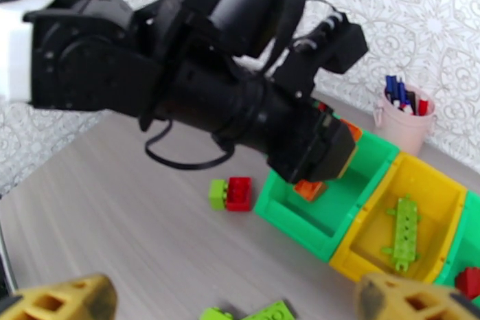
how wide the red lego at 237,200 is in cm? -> ~3 cm.
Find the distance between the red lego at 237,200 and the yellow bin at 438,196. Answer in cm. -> ~29 cm.
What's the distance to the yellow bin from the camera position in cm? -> ~32 cm.
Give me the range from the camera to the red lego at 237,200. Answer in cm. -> ~40 cm.
